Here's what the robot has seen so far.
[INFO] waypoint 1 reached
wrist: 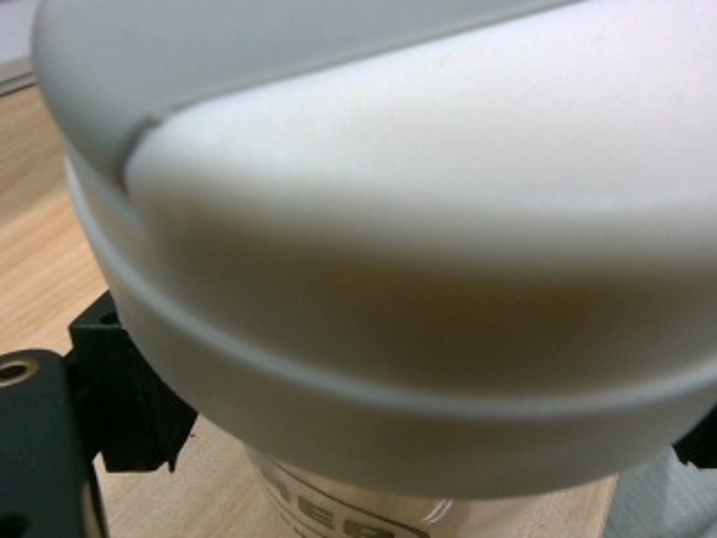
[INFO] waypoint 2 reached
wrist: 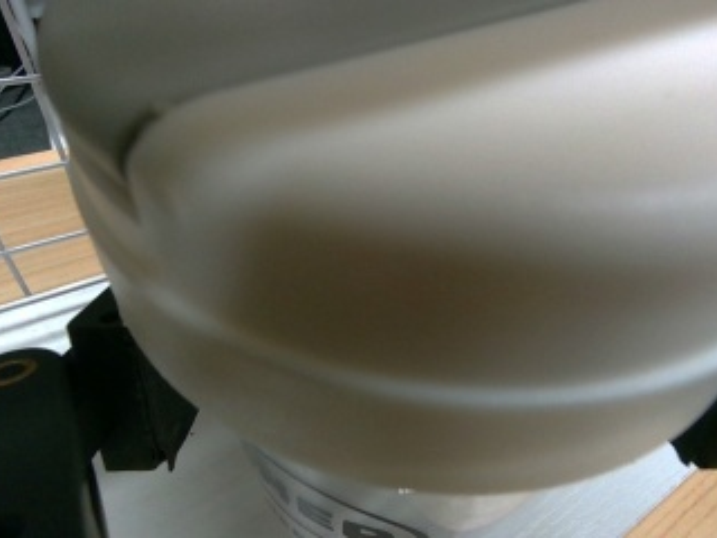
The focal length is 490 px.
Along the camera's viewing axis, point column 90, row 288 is 17.3 centimeters out.
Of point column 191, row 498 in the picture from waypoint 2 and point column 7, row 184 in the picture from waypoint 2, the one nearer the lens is point column 191, row 498 in the picture from waypoint 2.
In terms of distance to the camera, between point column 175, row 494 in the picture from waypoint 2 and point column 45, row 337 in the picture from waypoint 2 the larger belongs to point column 45, row 337 in the picture from waypoint 2.
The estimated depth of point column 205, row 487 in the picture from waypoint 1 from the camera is 13.0 centimeters.
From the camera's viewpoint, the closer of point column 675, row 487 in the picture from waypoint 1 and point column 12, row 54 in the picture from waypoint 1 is point column 675, row 487 in the picture from waypoint 1.
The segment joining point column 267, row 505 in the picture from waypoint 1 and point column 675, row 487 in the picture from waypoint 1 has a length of 19.6 centimeters.
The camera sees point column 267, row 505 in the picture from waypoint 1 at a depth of 12.8 centimeters.
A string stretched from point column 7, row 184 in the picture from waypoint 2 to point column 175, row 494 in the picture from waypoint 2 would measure 17.5 centimeters.
